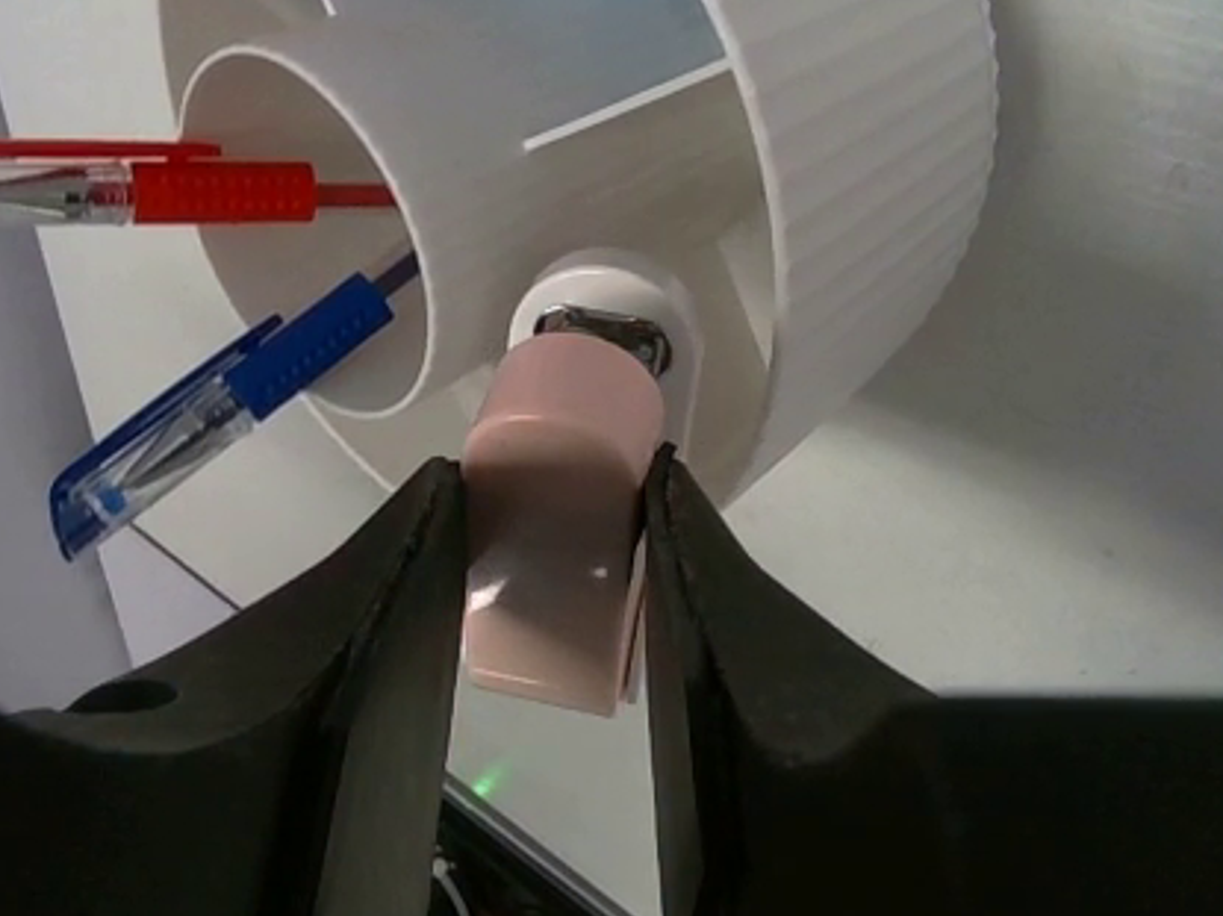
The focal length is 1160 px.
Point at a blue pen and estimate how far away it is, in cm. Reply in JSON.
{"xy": [210, 419], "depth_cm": 18.8}
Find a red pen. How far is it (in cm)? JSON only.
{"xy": [107, 189], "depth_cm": 18.3}
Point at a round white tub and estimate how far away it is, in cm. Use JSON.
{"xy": [844, 80], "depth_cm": 15.7}
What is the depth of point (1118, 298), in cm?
22.3
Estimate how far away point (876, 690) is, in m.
0.077
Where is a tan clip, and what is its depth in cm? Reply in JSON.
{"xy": [543, 566], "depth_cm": 14.2}
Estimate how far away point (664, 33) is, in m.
0.197
